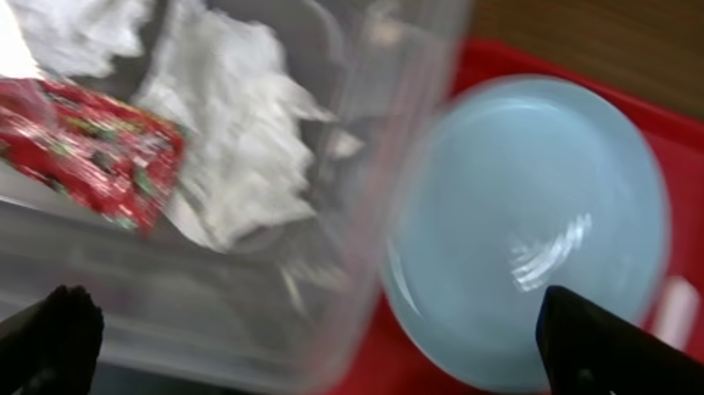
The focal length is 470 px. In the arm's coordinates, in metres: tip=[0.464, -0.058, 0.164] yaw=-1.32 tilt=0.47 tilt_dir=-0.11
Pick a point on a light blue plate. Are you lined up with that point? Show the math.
Light blue plate: at (538, 210)
Spot straight below the gripper: (266, 203)
Gap right in the picture ≈ 0.170 m
Gap up in the picture ≈ -0.009 m
Picture right, in the arm's axes = (cos(yaw), sin(yaw)) = (cos(-1.32), sin(-1.32)) = (0.248, -0.969)
Picture up, in the arm's axes = (-sin(yaw), cos(yaw)) = (0.969, 0.248)
Move = gap right * picture right + gap up * picture up = 0.170 * (0.248, -0.969) + (-0.009) * (0.969, 0.248) = (0.033, -0.167) m
Goal = tip + move = (0.464, -0.058) + (0.033, -0.167) = (0.497, -0.225) m
Distance to move = sqrt(0.033^2 + (-0.167)^2) = 0.170 m
Lined up (within 0.02 m)? 0.170 >= 0.02, so no
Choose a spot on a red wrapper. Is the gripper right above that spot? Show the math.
Red wrapper: at (96, 148)
Spot straight below the gripper: (266, 203)
Gap right in the picture ≈ -0.083 m
Gap up in the picture ≈ 0.028 m
Picture right, in the arm's axes = (cos(yaw), sin(yaw)) = (cos(-1.32), sin(-1.32)) = (0.248, -0.969)
Picture up, in the arm's axes = (-sin(yaw), cos(yaw)) = (0.969, 0.248)
Move = gap right * picture right + gap up * picture up = -0.083 * (0.248, -0.969) + 0.028 * (0.969, 0.248) = (0.007, 0.087) m
Goal = tip + move = (0.464, -0.058) + (0.007, 0.087) = (0.471, 0.029) m
Distance to move = sqrt(0.007^2 + 0.087^2) = 0.087 m
Lined up (within 0.02 m)? 0.087 >= 0.02, so no
